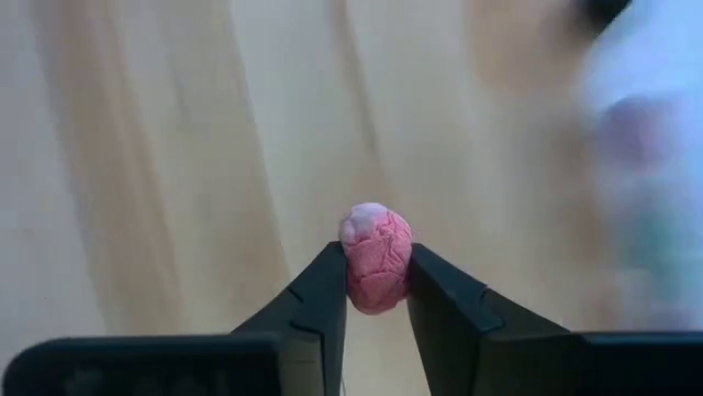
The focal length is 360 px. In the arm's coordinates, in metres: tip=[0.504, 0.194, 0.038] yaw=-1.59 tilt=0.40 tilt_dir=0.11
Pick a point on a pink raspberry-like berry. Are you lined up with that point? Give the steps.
Pink raspberry-like berry: at (375, 259)
Going straight down, the gripper lands at: (384, 256)
Offset right in the image: about -0.003 m
Offset up in the image: about 0.001 m
Image right, in the arm's axes = (cos(yaw), sin(yaw)) = (cos(-1.59), sin(-1.59)) = (-0.019, -1.000)
Image up, in the arm's axes = (-sin(yaw), cos(yaw)) = (1.000, -0.019)
Move = offset right * image right + offset up * image up = -0.003 * (-0.019, -1.000) + 0.001 * (1.000, -0.019) = (0.001, 0.003) m
Goal = tip + move = (0.504, 0.194) + (0.001, 0.003) = (0.505, 0.197) m
Distance to move = sqrt(0.001^2 + 0.003^2) = 0.003 m
Lined up (within 0.02 m)? 0.003 < 0.02, so yes
